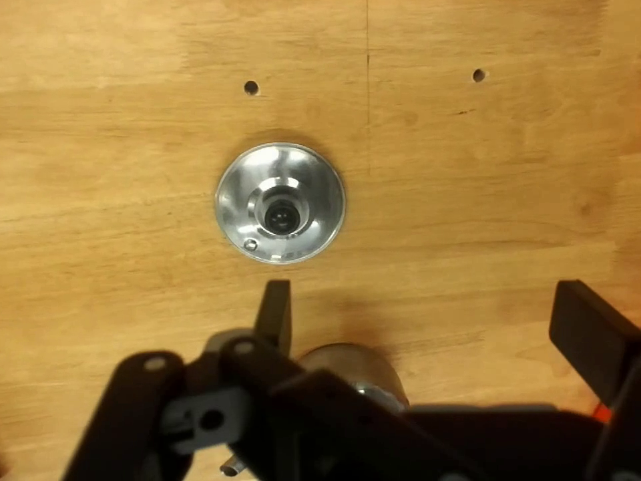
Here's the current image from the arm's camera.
**What's the camera depth reading for point 239,145? Give it in centimetres. Digits only.**
34.5

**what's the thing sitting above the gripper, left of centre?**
It's a round, shiny silver metal piece with a dark knob-like part in the middle.

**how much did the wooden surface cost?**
I can't tell its price from a photo.

**Give me the depth of the point located at 312,193. Give it in centimetres. Digits only.**
35.0

**Give the depth of point 476,349 relative to the camera. Give it in centimetres. Digits only.**
44.7

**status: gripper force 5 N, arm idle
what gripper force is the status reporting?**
The status reports a gripper force of 5 N.

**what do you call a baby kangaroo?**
A joey

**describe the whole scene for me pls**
The camera looks down at a light wooden surface with a couple of small dark holes in it. A shiny round metal piece lies on the wood, and another metal object is partly hidden behind the black gripper at the bottom. A bit of something red shows at the lower right edge.

**Depth-wise, which is further back, point 363,49 or point 502,294?**
point 502,294

